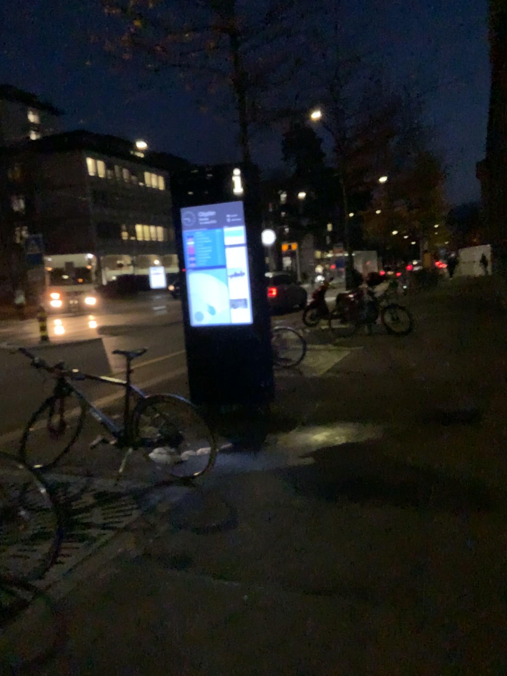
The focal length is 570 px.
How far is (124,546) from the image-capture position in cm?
312

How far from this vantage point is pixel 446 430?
488 centimetres

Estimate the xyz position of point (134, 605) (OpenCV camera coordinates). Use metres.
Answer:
(-0.53, 1.24, 2.56)

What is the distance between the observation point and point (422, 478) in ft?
12.8

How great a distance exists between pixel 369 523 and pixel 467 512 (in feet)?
1.97

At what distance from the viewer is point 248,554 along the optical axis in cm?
296

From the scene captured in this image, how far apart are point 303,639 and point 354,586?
0.44 meters

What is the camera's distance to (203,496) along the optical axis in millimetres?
3756

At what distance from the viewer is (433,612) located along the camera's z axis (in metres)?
2.40

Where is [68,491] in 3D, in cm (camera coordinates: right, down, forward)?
(-127, 111, 391)

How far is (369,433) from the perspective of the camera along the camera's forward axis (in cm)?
495

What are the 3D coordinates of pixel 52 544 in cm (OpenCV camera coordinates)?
(-112, 120, 318)

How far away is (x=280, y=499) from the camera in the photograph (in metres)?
3.66

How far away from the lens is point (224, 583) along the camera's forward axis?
2.69 meters

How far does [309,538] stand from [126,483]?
1523mm
